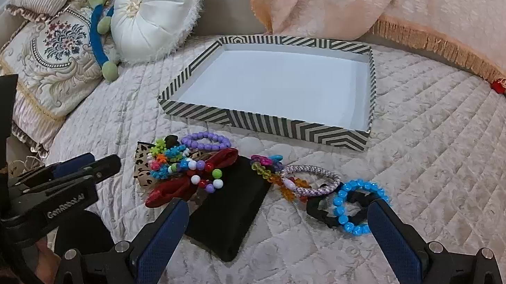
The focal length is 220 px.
I'm about to grab the black pouch @ (221, 222). How wide is it? Reply in plain English.
=> Measured across, the black pouch @ (221, 222) comes to 4.6 cm.
